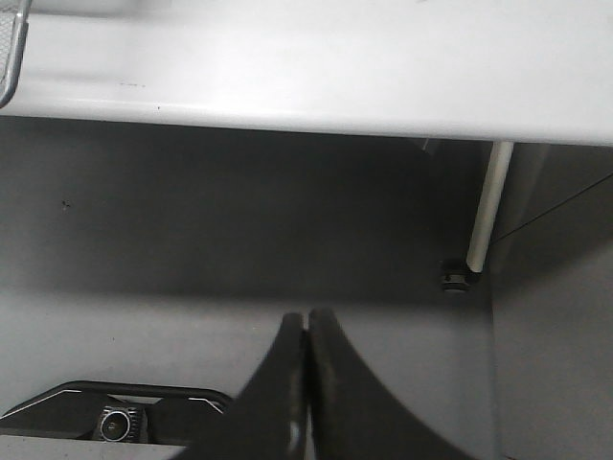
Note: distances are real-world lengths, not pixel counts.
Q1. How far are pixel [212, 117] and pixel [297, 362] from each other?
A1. 33.4 cm

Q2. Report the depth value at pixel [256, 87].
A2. 40.0 cm

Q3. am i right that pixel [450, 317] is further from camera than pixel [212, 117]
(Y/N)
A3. Y

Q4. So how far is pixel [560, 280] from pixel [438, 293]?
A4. 42.7 cm

